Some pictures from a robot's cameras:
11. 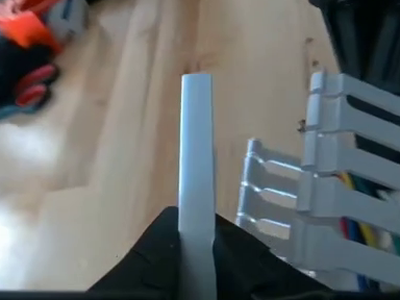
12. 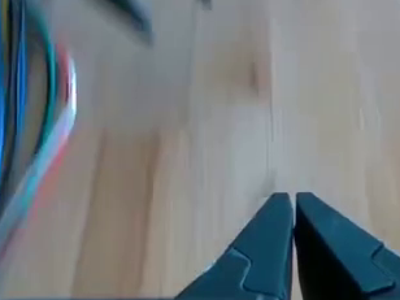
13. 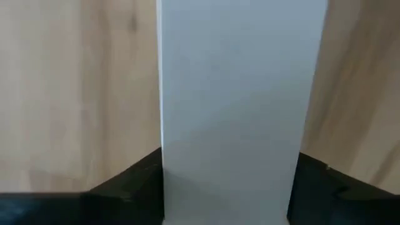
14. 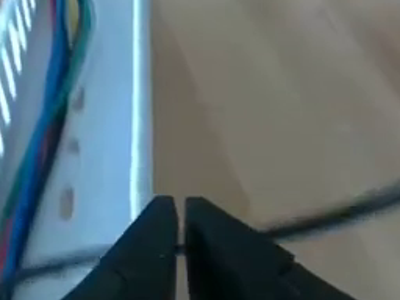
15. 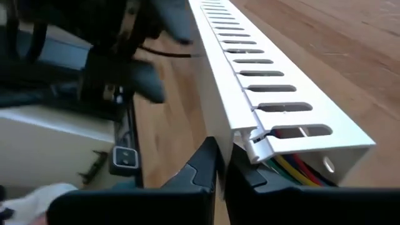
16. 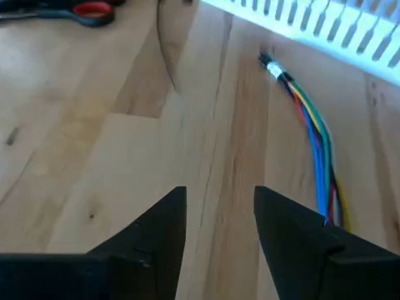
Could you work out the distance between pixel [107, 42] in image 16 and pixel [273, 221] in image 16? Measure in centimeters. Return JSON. {"value_cm": 26.7}
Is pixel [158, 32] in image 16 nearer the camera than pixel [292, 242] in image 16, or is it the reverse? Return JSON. {"value": "pixel [292, 242] in image 16"}
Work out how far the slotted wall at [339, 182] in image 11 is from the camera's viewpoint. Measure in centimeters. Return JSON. {"value_cm": 12.2}
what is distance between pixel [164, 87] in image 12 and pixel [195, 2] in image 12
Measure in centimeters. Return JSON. {"value_cm": 6.3}
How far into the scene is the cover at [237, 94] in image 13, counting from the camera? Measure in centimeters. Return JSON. {"value_cm": 6.5}
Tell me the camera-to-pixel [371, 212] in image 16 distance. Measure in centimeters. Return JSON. {"value_cm": 17.9}
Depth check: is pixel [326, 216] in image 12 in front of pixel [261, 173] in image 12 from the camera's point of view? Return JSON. {"value": true}
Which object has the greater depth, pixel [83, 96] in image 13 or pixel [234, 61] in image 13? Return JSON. {"value": "pixel [83, 96] in image 13"}
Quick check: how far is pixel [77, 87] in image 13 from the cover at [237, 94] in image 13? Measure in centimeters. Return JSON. {"value_cm": 11.4}
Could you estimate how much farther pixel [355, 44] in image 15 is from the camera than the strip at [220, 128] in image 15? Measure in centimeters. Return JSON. {"value_cm": 9.0}
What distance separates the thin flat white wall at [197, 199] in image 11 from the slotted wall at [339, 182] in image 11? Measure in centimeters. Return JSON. {"value_cm": 5.7}
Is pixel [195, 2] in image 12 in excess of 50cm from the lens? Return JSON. {"value": false}
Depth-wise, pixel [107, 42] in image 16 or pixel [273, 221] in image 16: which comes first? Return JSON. {"value": "pixel [273, 221] in image 16"}
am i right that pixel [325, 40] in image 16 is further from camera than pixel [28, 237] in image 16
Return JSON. {"value": true}
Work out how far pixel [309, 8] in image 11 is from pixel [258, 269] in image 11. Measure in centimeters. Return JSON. {"value_cm": 28.7}
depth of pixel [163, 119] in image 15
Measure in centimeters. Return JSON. {"value_cm": 37.9}
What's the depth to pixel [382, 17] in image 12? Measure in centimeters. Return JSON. {"value_cm": 23.6}
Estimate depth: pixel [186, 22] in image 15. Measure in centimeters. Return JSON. {"value_cm": 13.2}
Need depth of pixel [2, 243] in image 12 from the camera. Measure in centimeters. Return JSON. {"value_cm": 20.1}
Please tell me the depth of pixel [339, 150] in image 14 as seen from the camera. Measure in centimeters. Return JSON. {"value_cm": 22.6}
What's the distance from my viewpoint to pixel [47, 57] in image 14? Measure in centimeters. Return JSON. {"value_cm": 22.4}
